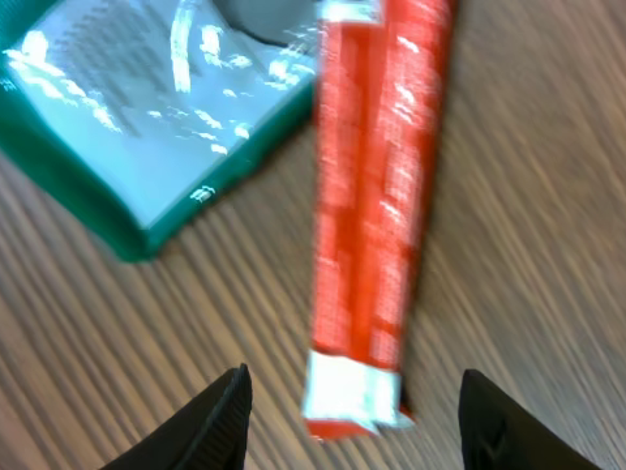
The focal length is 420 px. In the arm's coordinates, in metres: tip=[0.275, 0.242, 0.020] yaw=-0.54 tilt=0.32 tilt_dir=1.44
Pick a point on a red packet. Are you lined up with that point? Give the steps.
Red packet: pixel (386, 38)
Going straight down, the gripper lands at: (363, 354)
Offset right in the image ~ 0.004 m
Offset up in the image ~ 0.081 m
Image right, in the arm's axes = (cos(yaw), sin(yaw)) = (cos(-0.54), sin(-0.54)) = (0.858, -0.514)
Image up, in the arm's axes = (-sin(yaw), cos(yaw)) = (0.514, 0.858)
Move = offset right * image right + offset up * image up = 0.004 * (0.858, -0.514) + 0.081 * (0.514, 0.858) = (0.045, 0.067) m
Goal = tip + move = (0.275, 0.242) + (0.045, 0.067) = (0.320, 0.309) m
Length of the move = sqrt(0.045**2 + 0.067**2) = 0.081 m
Lined up (within 0.02 m)? 0.081 >= 0.02, so no
